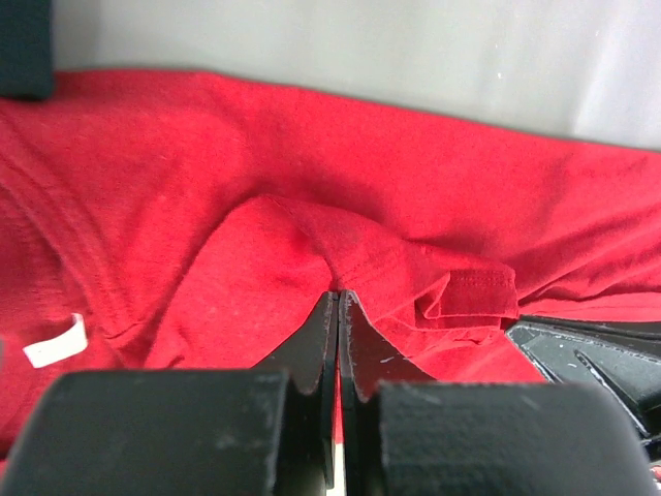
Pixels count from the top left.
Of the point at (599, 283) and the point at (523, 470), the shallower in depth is the point at (523, 470).
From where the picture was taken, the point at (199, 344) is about 0.198 metres away.
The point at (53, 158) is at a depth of 0.140 metres.
